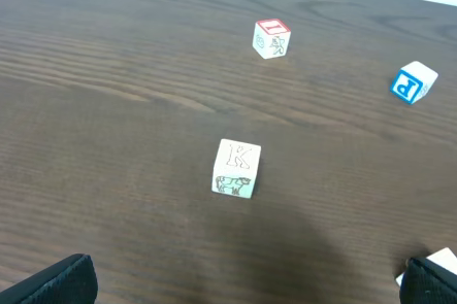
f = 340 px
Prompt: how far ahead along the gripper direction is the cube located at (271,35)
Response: 30.5 centimetres.

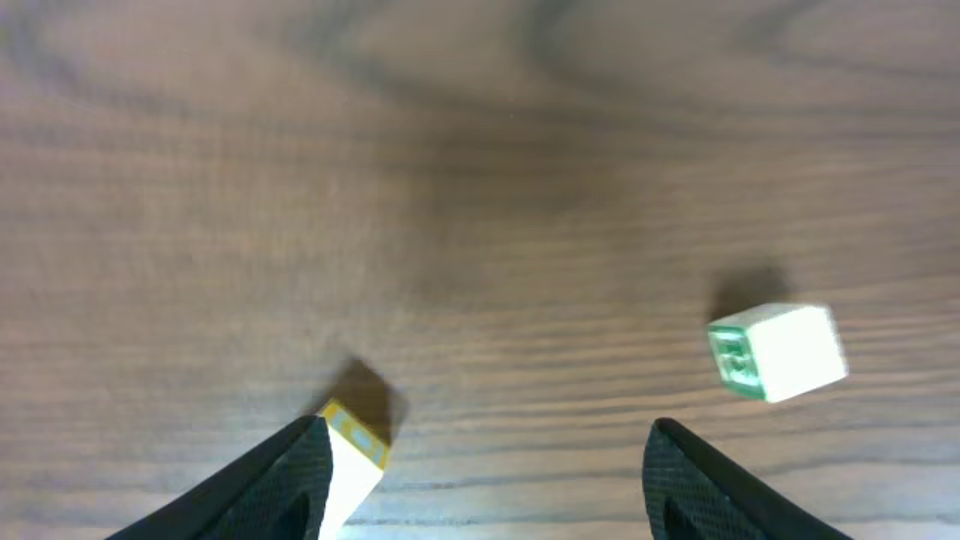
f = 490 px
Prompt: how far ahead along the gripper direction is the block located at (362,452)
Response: 5.1 centimetres.

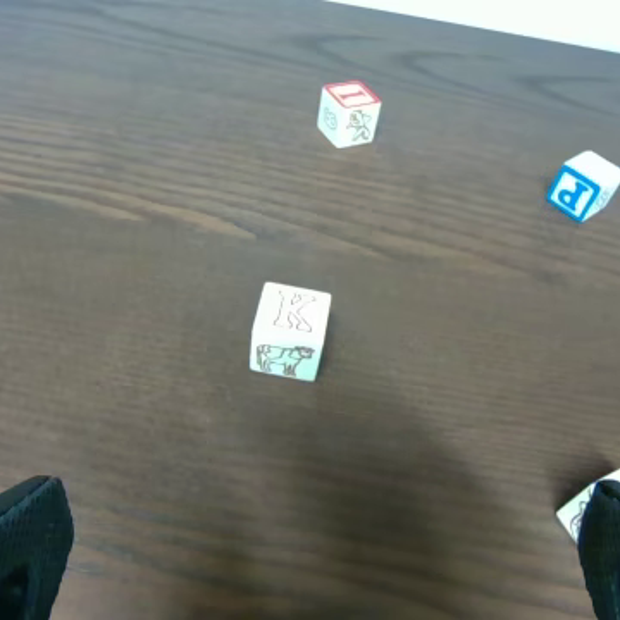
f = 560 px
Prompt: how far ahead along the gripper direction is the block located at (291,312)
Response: 14.5 centimetres.

